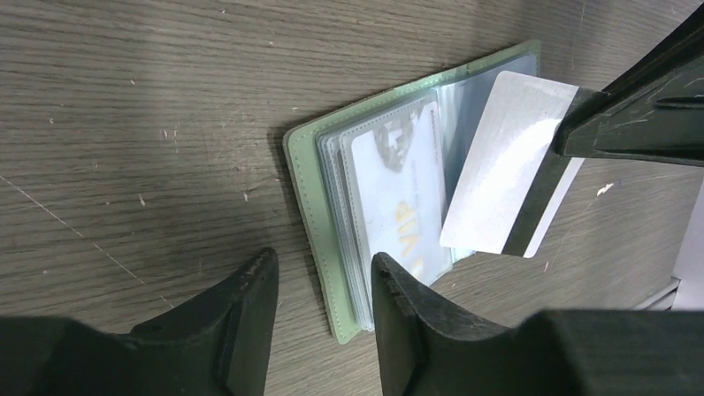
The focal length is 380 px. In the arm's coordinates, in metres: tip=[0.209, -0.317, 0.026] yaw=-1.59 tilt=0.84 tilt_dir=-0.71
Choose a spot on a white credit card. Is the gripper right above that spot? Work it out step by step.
White credit card: at (398, 172)
Going straight down, the gripper lands at: (308, 252)
Gap right in the picture ≈ 0.036 m
Gap up in the picture ≈ 0.032 m
Picture right, in the arm's axes = (cos(yaw), sin(yaw)) = (cos(-1.59), sin(-1.59)) = (-0.019, -1.000)
Picture up, in the arm's axes = (-sin(yaw), cos(yaw)) = (1.000, -0.019)
Move = gap right * picture right + gap up * picture up = 0.036 * (-0.019, -1.000) + 0.032 * (1.000, -0.019) = (0.031, -0.037) m
Target = tip + move = (0.209, -0.317) + (0.031, -0.037) = (0.240, -0.354) m
Distance to move = sqrt(0.031^2 + (-0.037)^2) = 0.048 m
Lined up (within 0.02 m)? 0.048 >= 0.02, so no
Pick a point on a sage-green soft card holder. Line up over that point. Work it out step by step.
Sage-green soft card holder: at (302, 150)
Going straight down, the gripper lands at: (308, 252)
Gap right in the picture ≈ -0.005 m
Gap up in the picture ≈ 0.042 m
Picture right, in the arm's axes = (cos(yaw), sin(yaw)) = (cos(-1.59), sin(-1.59)) = (-0.019, -1.000)
Picture up, in the arm's axes = (-sin(yaw), cos(yaw)) = (1.000, -0.019)
Move = gap right * picture right + gap up * picture up = -0.005 * (-0.019, -1.000) + 0.042 * (1.000, -0.019) = (0.042, 0.004) m
Target = tip + move = (0.209, -0.317) + (0.042, 0.004) = (0.251, -0.313) m
Distance to move = sqrt(0.042^2 + 0.004^2) = 0.042 m
Lined up to begin with (within 0.02 m)? 0.042 >= 0.02, so no
